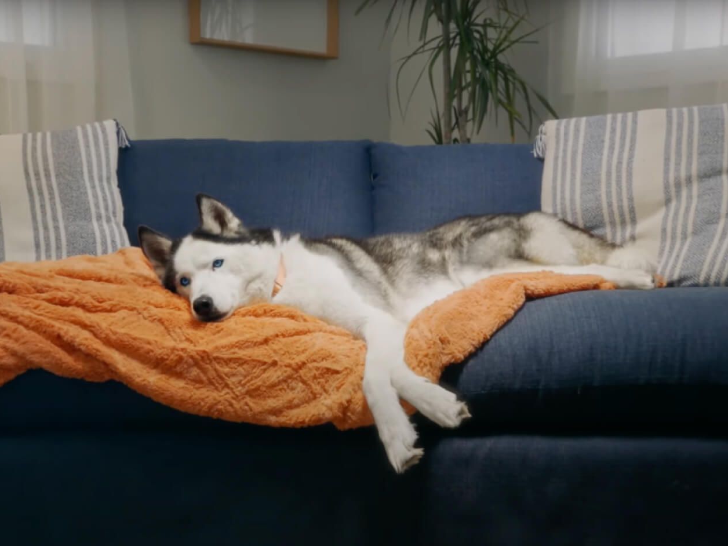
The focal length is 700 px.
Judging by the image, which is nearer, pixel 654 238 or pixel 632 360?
pixel 632 360

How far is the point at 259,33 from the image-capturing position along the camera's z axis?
140 inches

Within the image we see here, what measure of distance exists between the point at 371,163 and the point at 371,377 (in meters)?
1.28

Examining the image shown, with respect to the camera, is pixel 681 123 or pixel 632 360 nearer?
pixel 632 360

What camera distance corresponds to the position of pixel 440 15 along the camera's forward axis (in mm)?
3247

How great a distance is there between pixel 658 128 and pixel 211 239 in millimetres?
1400

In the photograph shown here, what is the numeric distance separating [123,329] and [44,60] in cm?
202

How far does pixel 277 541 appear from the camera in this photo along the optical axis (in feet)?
4.79

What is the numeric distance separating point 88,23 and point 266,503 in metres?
2.49

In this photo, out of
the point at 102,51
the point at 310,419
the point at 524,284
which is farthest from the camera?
the point at 102,51

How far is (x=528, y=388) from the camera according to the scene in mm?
1452

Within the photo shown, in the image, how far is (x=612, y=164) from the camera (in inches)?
85.9

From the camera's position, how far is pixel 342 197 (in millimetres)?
2414

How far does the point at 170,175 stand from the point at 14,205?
495mm

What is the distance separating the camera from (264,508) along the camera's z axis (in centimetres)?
146

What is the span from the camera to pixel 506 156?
95.3 inches

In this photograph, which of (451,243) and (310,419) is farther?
(451,243)

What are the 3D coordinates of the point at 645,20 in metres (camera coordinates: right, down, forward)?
(1.32, -1.18, 3.25)

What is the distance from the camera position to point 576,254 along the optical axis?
2.04 meters

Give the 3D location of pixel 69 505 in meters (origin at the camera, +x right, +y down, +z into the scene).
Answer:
(-0.62, 0.49, 1.48)

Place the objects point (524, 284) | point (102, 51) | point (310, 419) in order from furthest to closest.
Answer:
point (102, 51)
point (524, 284)
point (310, 419)

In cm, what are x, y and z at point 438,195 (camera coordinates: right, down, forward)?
(26, -27, 238)

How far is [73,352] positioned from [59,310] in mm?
118
